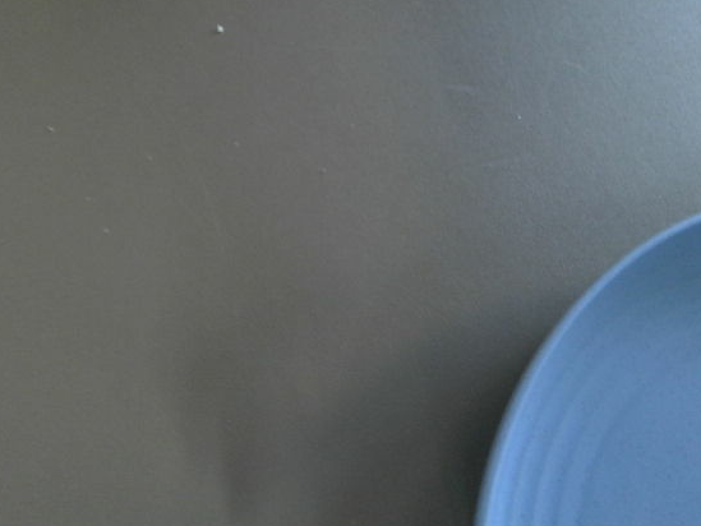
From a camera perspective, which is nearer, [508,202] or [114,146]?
[114,146]

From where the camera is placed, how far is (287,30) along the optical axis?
176mm

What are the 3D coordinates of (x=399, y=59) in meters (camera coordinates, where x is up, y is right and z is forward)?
(0.063, 0.015, 0.182)

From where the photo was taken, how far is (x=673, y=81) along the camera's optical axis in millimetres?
201

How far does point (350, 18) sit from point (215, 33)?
0.135ft

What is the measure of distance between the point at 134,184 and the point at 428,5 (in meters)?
0.106

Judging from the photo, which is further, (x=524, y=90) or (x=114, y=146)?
(x=524, y=90)

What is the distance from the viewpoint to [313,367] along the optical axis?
0.544 ft

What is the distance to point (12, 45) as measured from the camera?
159 millimetres

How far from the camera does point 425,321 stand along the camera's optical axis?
0.174 m

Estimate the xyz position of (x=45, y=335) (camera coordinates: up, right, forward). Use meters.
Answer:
(-0.019, -0.079, 0.153)

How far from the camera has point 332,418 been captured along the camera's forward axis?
16.5 centimetres

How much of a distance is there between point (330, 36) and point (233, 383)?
106 mm

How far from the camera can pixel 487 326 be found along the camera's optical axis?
0.178 m

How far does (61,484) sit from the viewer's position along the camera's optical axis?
150 millimetres

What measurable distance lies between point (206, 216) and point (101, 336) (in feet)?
0.138

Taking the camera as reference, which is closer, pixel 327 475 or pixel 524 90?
pixel 327 475

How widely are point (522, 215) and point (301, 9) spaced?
3.62 inches

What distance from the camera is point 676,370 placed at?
0.181 m

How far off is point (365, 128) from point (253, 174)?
3.7 cm

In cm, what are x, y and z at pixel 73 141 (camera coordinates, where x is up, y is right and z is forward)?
(3.3, -7.6, 16.0)
